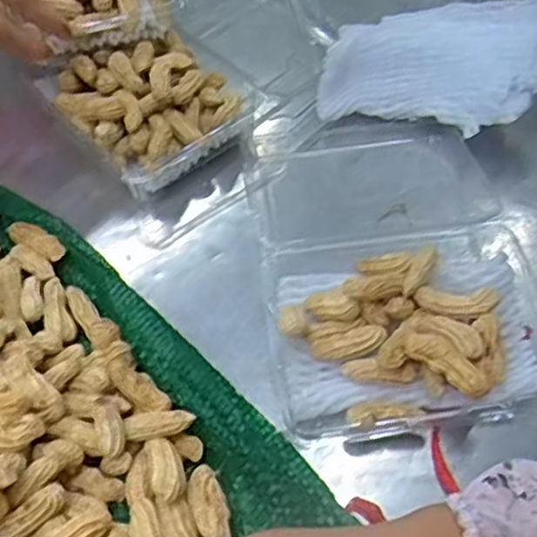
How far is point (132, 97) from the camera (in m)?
0.51
